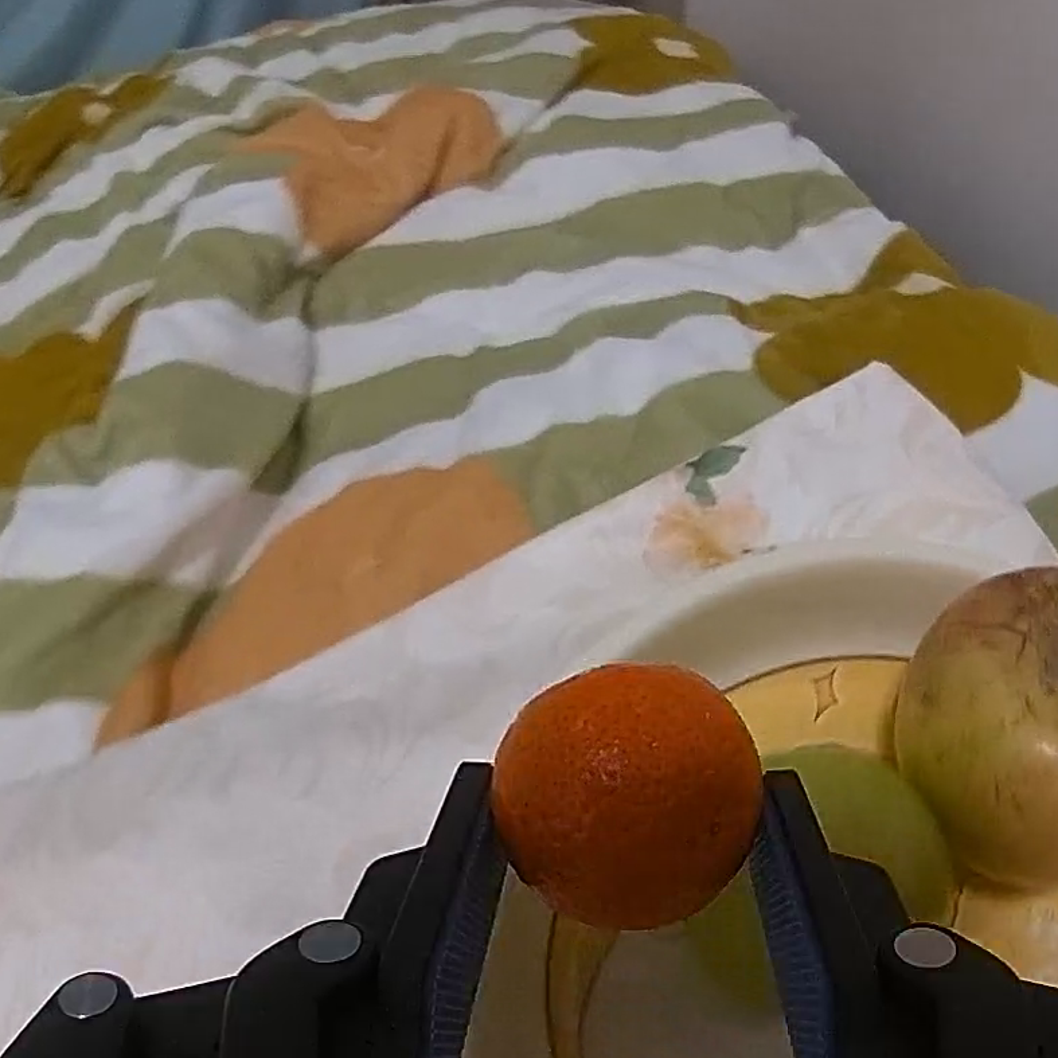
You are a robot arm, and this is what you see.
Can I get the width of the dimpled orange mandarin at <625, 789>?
3.5 centimetres
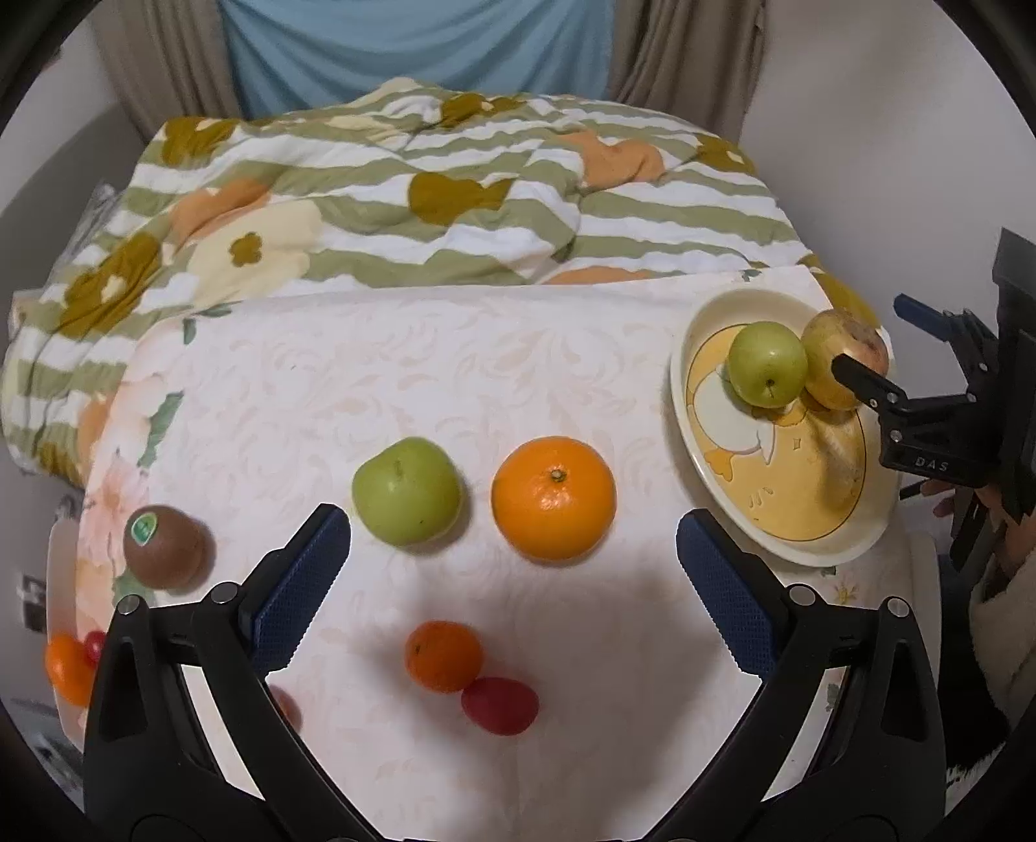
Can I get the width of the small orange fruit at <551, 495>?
5.5 centimetres
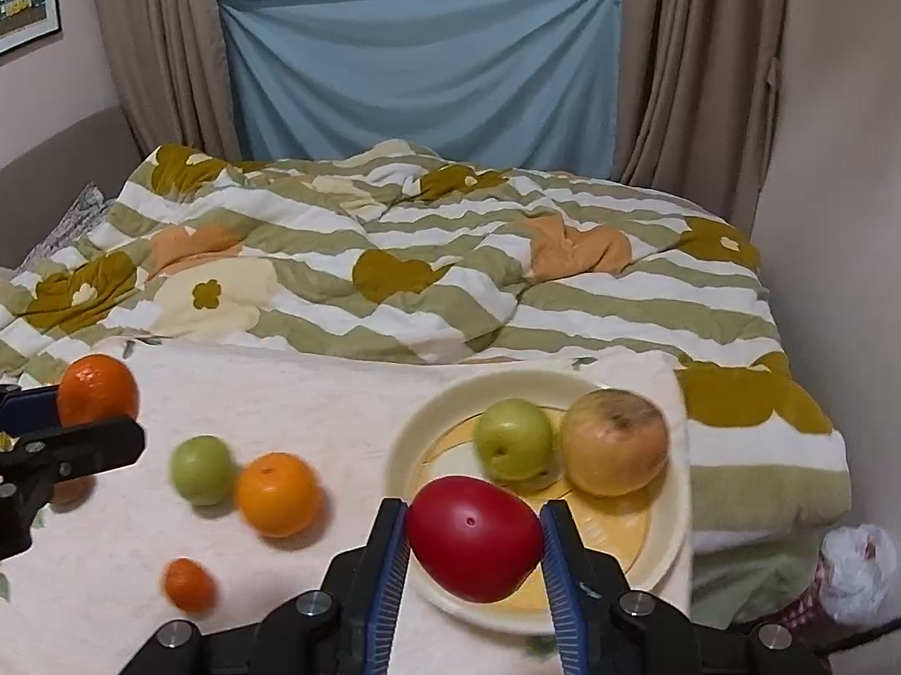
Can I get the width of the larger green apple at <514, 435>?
5.1 centimetres
